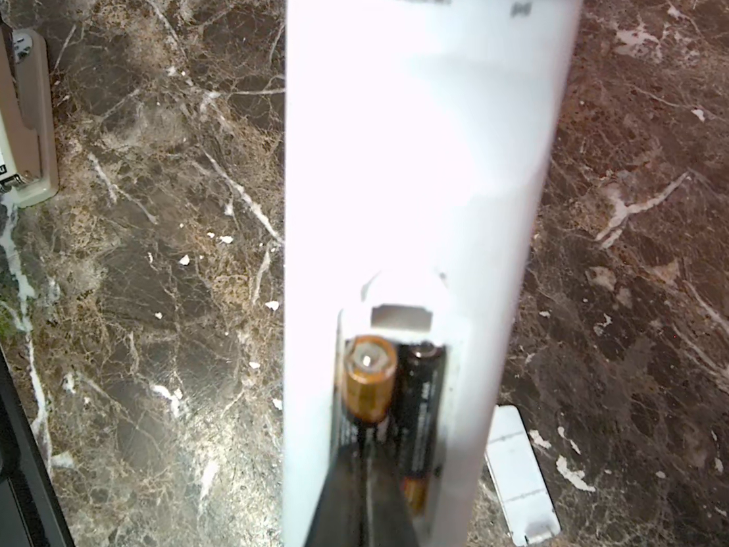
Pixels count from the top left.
When the copper-ended battery at <369, 374> is spotted after the beige stapler at <7, 107> during a straight side-to-side glance across the photo, toward which side, right or left, is the glance moving?
Answer: right
Would 'it's to the left of the beige stapler at <7, 107>' be a correct hint for locating the copper-ended battery at <369, 374> in this photo?
Answer: no
Suppose a robot must pull the small white cover at <524, 479>, not push it, so it ends up further off-centre in the image. Which side of the small white cover at <524, 479> should the gripper hold, right or left?
Answer: right
Taking the top-left corner as the origin, which would have the maximum y pixel coordinate, the copper-ended battery at <369, 374> or the beige stapler at <7, 107>?
Answer: the copper-ended battery
